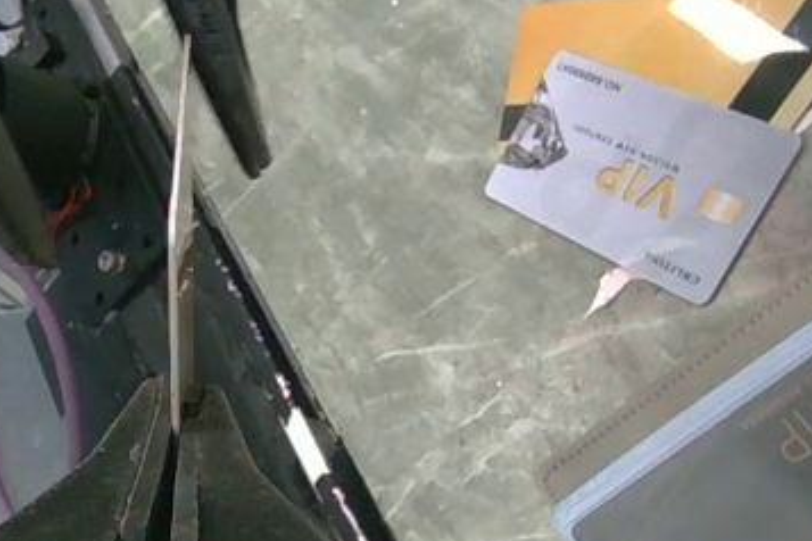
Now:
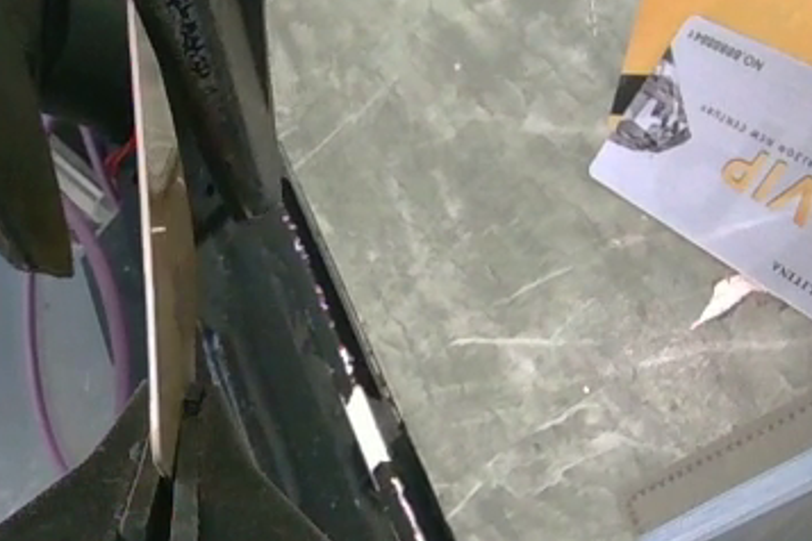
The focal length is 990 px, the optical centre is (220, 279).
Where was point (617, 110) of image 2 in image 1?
[504, 136]
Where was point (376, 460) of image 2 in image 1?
[317, 474]
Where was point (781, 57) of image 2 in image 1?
[634, 80]
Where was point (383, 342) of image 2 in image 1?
[315, 365]
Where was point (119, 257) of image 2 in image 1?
[64, 313]
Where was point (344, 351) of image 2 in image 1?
[280, 377]
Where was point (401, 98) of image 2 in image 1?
[316, 144]
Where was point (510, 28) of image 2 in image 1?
[407, 74]
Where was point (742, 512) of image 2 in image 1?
[639, 468]
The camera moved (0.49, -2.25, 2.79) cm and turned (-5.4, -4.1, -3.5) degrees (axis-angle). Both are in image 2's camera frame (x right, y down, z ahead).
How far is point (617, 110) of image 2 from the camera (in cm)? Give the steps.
In image 1: (504, 136)
Lens distortion: small
Corrected for the turn = (504, 136) rotated by (5.4, 4.1, 3.5) degrees = (600, 55)
Parallax in y = 55 - 110 = -55 px
Pixels from centre = 55 - 279 = -224 px
Depth = (focal length * move down - pixels from centre * move ahead) / parallax = (990 * (-2.25) - (-224) * 2.79) / (-55) = (-2227.5 - (-624.96)) / (-55) = -1602.54 / (-55) = 29.1 cm
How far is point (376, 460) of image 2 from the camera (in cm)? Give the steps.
In image 1: (317, 474)
Lens distortion: small
Corrected for the turn = (317, 474) rotated by (5.4, 4.1, 3.5) degrees = (378, 388)
Parallax in y = 388 - 460 = -72 px
Pixels from centre = 388 - 279 = 109 px
Depth = (focal length * move down - pixels from centre * move ahead) / parallax = (990 * (-2.25) - 109 * 2.79) / (-72) = (-2227.5 - 304.11) / (-72) = -2531.61 / (-72) = 35.2 cm
